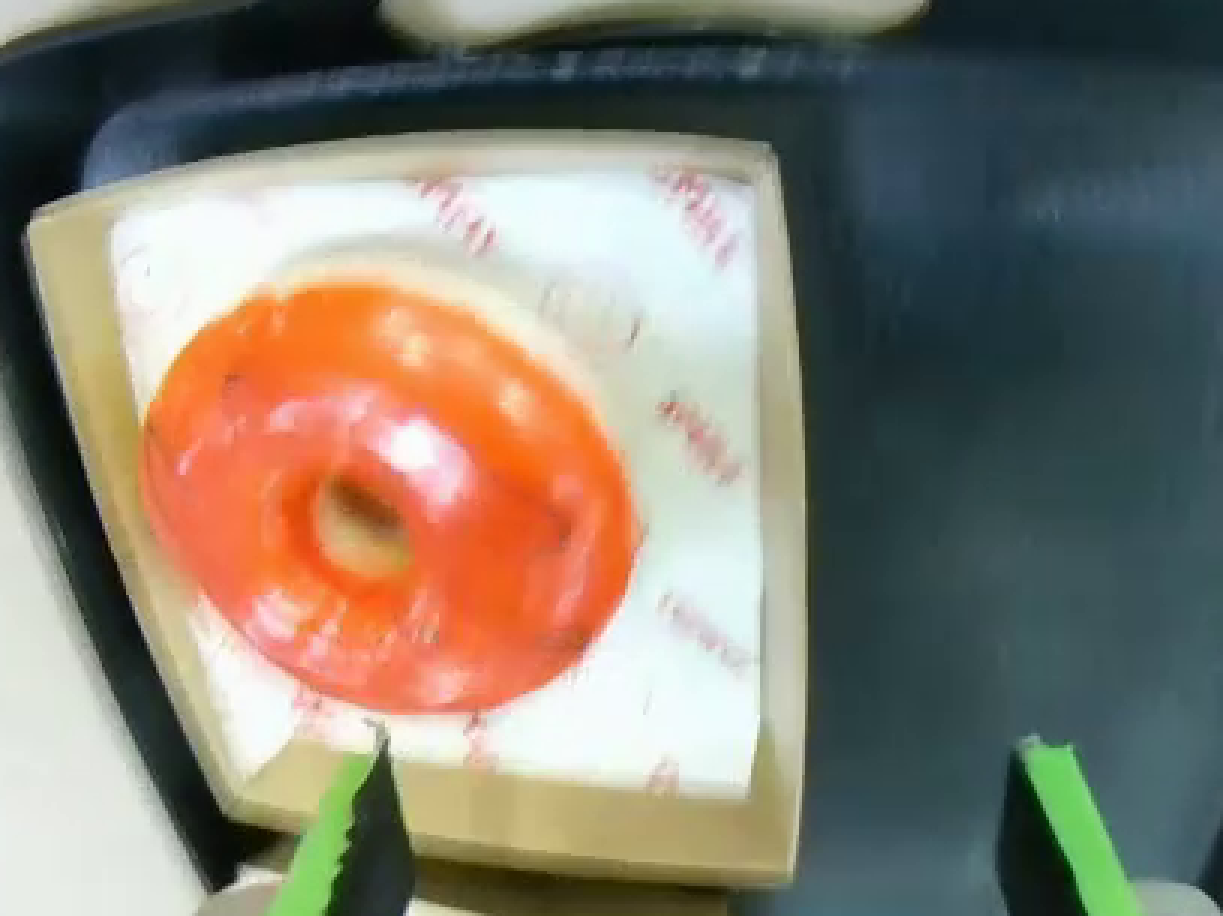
How wide should I open the fingers to get around the red donut? I need it in mm.
I'd say 89 millimeters.
Estimate the camera's range to the red donut. I need it in mm.
180 millimeters or so.
